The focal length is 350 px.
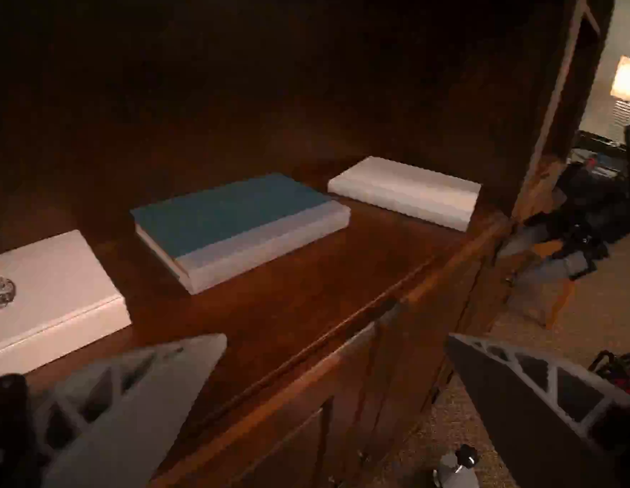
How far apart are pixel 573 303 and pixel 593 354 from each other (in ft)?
1.194

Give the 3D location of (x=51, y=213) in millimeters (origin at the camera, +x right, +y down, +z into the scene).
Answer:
(-294, -34, 361)

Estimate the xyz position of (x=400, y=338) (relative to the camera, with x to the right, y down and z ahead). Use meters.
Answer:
(0.108, 0.119, 0.428)

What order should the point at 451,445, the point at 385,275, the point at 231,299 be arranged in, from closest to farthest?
1. the point at 231,299
2. the point at 385,275
3. the point at 451,445

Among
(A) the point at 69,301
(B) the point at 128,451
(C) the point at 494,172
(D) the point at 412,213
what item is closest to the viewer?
(B) the point at 128,451

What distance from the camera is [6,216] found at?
0.327 metres

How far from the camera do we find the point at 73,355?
0.903 ft

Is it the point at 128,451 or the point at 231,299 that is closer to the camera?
the point at 128,451

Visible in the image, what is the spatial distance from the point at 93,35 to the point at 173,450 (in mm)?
384

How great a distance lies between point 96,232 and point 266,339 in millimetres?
263

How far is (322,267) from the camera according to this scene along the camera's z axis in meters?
0.412

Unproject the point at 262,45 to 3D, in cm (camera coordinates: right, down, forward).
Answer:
(-7.3, -27.2, 45.9)

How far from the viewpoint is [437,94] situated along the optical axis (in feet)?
2.142

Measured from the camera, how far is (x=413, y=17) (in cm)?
62.1

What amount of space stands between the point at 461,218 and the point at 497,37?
33.1 cm

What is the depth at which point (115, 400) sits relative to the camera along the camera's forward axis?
0.220ft

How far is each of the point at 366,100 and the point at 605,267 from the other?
219.6 centimetres

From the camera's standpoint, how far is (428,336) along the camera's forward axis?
0.540 m

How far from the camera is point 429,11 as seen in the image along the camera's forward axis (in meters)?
0.603

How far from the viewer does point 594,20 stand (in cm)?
66.5

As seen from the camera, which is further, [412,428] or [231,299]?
[412,428]

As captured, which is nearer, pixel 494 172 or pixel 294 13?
pixel 294 13

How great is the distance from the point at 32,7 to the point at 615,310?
2.326 meters
